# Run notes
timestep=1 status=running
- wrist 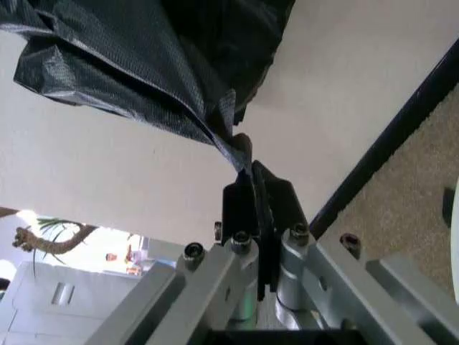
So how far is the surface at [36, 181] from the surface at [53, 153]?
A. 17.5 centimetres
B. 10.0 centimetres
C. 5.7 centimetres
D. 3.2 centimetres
B

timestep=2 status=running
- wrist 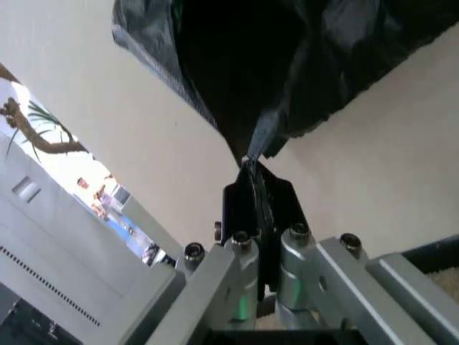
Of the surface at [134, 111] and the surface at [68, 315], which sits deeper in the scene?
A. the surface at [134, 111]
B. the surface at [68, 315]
B

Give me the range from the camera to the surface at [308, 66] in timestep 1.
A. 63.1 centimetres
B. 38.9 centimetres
B

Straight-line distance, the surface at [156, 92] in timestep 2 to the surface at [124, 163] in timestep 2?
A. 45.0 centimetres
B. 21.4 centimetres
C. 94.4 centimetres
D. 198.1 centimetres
B

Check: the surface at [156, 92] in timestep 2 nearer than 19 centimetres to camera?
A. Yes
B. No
B

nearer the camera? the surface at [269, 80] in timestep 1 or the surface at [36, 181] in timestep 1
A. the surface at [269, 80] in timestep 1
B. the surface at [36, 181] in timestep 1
A

